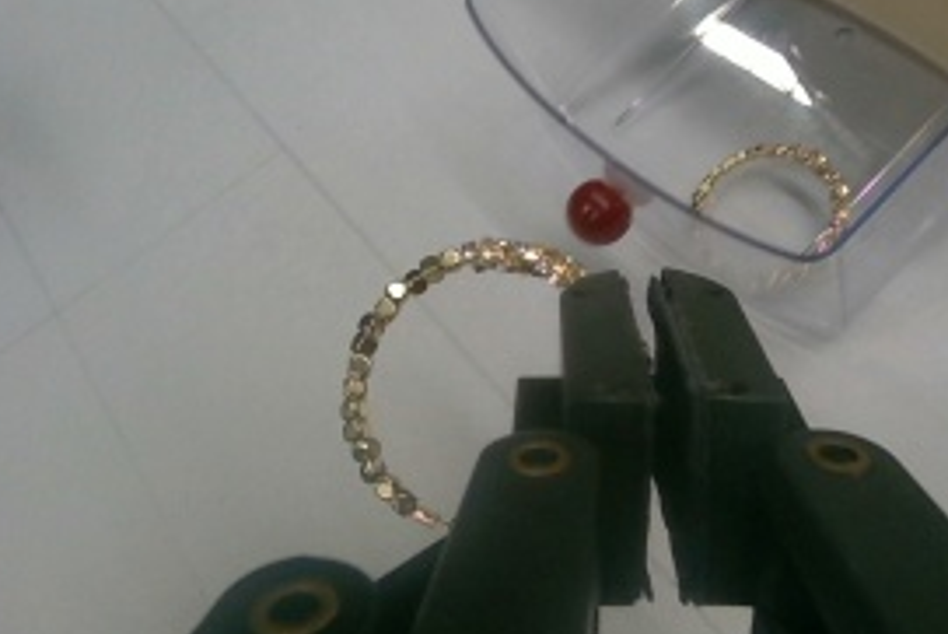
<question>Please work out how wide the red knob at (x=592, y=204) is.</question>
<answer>1.6 cm.</answer>
